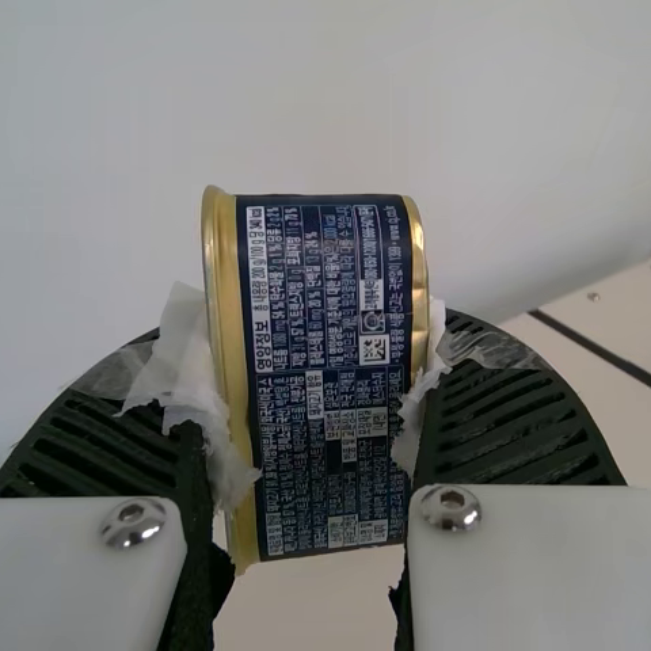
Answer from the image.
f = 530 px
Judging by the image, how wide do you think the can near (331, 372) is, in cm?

4.2 centimeters.

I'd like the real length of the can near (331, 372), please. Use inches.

3.0 inches.

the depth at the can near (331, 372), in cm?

10.8 centimeters.

